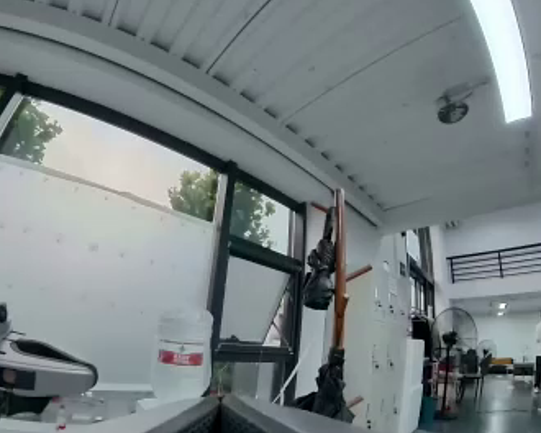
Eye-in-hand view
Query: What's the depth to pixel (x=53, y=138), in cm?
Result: About 124.2 cm
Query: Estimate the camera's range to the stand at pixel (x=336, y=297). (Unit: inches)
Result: About 27.6 in
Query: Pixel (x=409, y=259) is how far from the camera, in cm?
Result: About 457.1 cm
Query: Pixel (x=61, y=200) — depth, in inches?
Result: About 46.2 in
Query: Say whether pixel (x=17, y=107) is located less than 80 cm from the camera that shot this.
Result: Nope
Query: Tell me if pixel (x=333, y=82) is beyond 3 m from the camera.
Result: Nope
